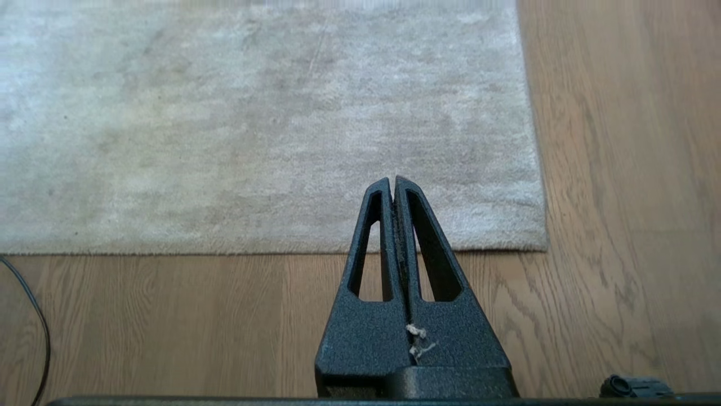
**I'd like the distance from the camera to point (148, 274). I need it in inches. Tell me briefly.**
Point (148, 274) is at a depth of 28.7 inches.

**Where in the image do you see a rug, and how far from the camera (in inches)?**
(270, 124), 31.4 inches

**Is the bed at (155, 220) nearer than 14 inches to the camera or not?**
I'd need a view that shows the bed, and this one doesn't.

